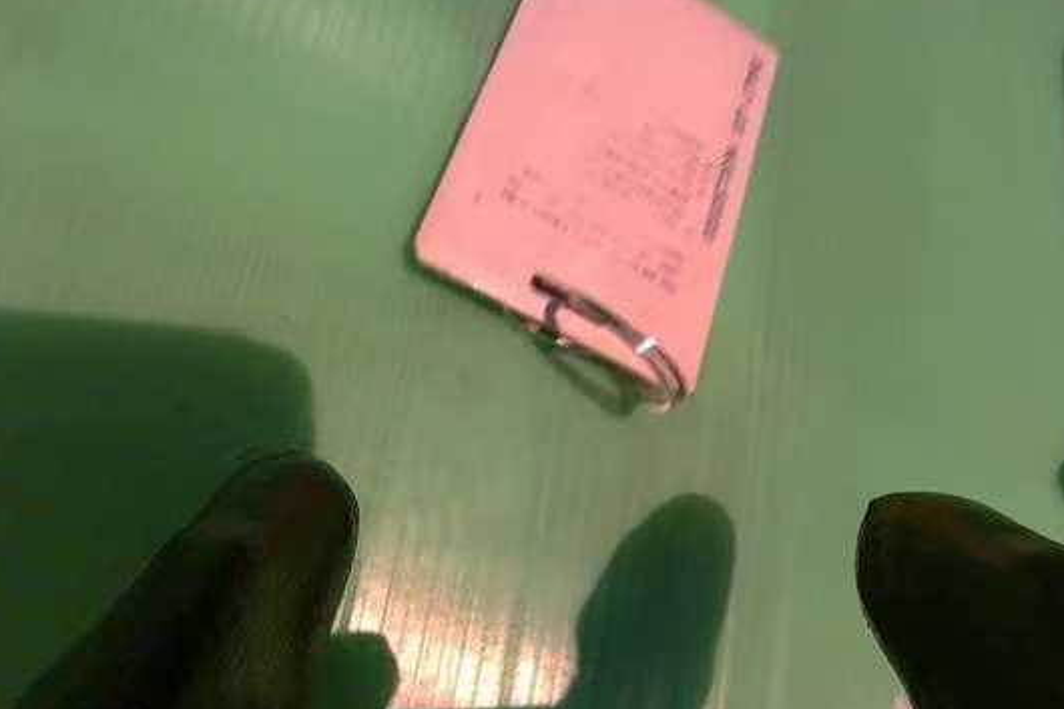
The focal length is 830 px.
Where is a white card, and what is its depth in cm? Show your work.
Pixel: (599, 157)
Edge pixels: (477, 100), (738, 220)
Span in the image = √((738 - 477)² + (220 - 100)²) = 287 px
Physical span ≈ 5.0 cm
Depth = focal length · physical span / span in the image = 830 · 5.0 / 287 = 14.5 cm
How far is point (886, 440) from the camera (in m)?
0.155
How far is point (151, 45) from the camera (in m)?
0.113
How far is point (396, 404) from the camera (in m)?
0.118
